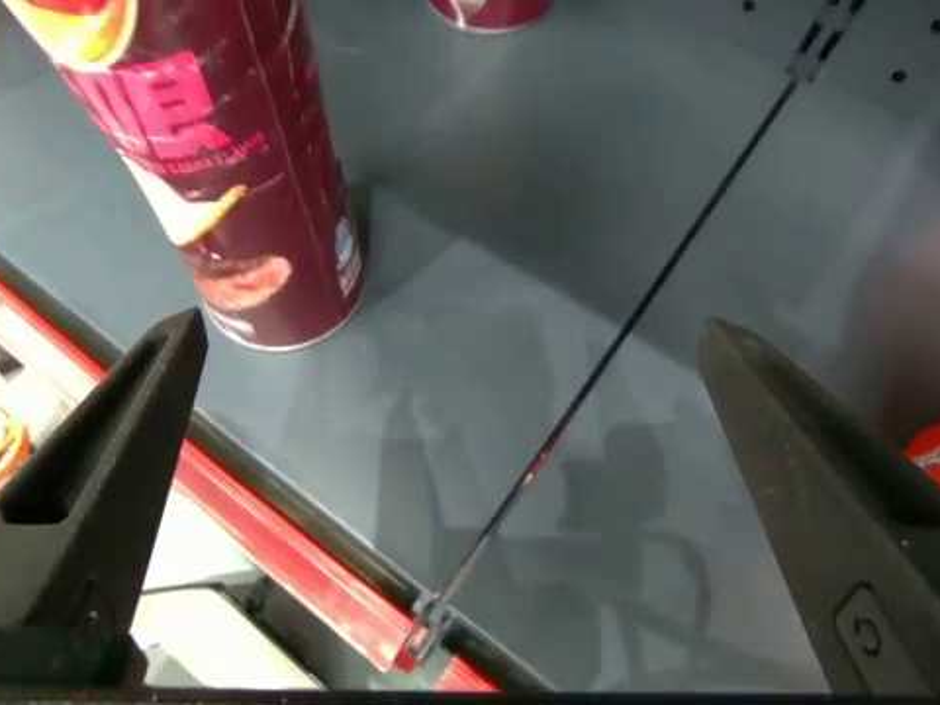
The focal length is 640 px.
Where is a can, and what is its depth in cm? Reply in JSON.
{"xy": [188, 71], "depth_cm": 13.2}
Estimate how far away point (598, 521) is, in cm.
23.4
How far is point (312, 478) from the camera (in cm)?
24.3
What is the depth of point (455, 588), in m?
0.224
